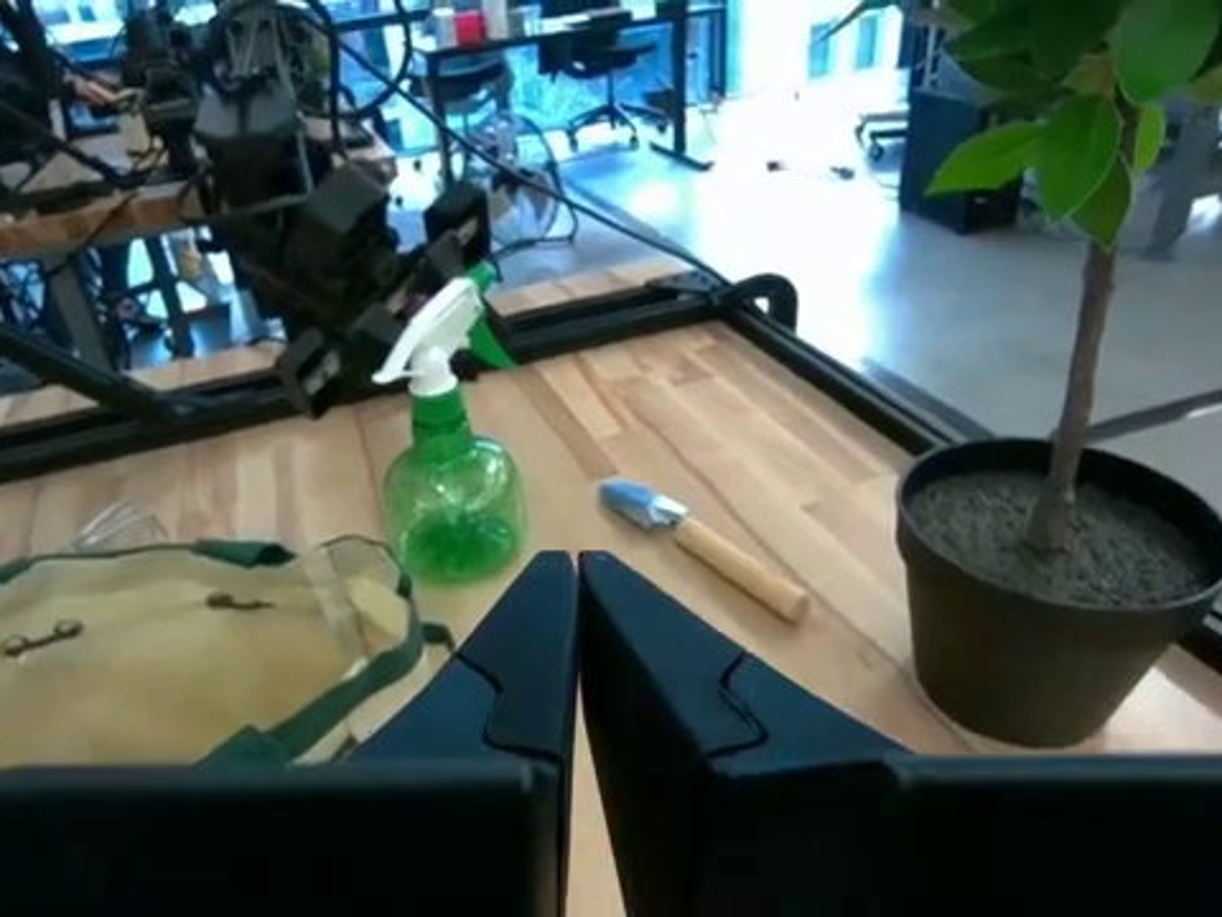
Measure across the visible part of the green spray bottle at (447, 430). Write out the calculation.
Real size ~ 16.9 cm
Edge pixels: (436, 295), (460, 581)
Size in the image = sqrt((460 - 436)**2 + (581 - 295)**2) = 287 px
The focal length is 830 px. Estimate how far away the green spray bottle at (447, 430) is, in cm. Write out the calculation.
Distance = focal length * real size / size in the image = 830 * 16.9 / 287 = 48.9 cm
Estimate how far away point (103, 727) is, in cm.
30.3
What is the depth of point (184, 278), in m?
3.00
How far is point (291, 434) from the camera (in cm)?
68.5
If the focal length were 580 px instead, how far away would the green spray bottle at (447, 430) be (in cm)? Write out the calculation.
Distance = focal length * real size / size in the image = 580 * 16.9 / 287 = 34.2 cm
